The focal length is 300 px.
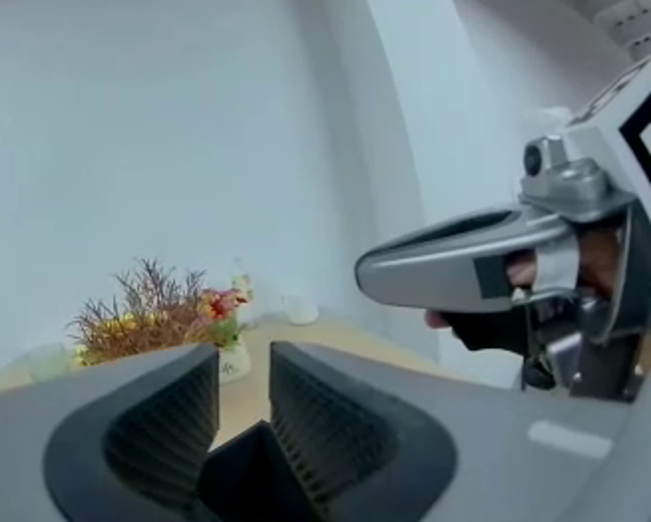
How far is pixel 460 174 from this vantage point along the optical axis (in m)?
1.067

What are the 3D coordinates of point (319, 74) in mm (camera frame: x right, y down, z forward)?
(7, -762, 1104)

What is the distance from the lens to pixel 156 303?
38.9 cm

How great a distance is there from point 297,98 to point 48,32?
992mm

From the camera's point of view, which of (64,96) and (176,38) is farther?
(176,38)

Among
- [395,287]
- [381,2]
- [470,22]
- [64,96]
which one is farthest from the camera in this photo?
[470,22]

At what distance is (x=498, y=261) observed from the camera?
0.116 m

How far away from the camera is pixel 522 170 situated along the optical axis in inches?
50.50

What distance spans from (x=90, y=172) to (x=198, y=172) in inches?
14.10

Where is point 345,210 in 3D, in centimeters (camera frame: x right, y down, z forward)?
(8.3, -20.0, 120.6)

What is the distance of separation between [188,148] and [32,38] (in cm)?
73.9

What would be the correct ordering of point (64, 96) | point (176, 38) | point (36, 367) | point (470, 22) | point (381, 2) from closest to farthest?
point (36, 367) < point (64, 96) < point (176, 38) < point (381, 2) < point (470, 22)

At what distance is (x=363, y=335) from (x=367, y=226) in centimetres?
59.7

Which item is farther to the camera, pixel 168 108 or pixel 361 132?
pixel 361 132

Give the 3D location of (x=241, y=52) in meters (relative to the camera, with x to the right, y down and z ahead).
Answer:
(-0.282, -0.779, 0.922)

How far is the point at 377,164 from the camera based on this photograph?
3.909ft

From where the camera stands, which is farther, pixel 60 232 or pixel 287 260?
pixel 287 260

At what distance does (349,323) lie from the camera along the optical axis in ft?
2.846

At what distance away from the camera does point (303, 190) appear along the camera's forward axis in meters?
1.096

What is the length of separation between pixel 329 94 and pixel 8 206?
127.7 centimetres

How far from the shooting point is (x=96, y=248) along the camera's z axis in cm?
75.6

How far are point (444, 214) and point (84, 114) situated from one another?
1276 millimetres

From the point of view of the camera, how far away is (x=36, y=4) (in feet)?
1.636
